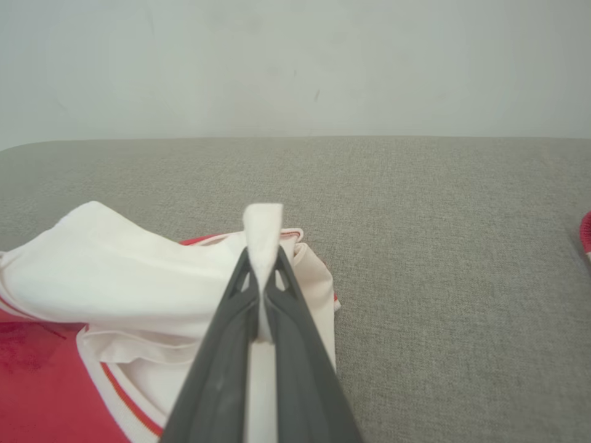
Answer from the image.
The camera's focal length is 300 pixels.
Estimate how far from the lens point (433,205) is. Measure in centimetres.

About 23.4 cm

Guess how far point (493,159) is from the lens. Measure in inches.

About 11.3 in

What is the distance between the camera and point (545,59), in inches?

About 14.7 in

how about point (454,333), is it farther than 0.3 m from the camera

No

